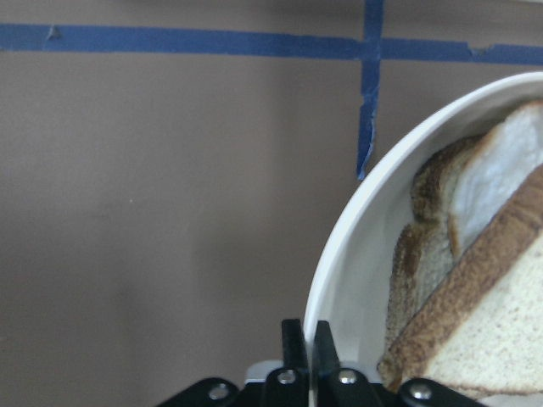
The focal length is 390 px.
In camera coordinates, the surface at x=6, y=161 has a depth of 16.1 cm.
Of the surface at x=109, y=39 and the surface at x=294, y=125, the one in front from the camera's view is the surface at x=109, y=39.
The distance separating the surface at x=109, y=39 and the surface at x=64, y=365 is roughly 14.8 cm.
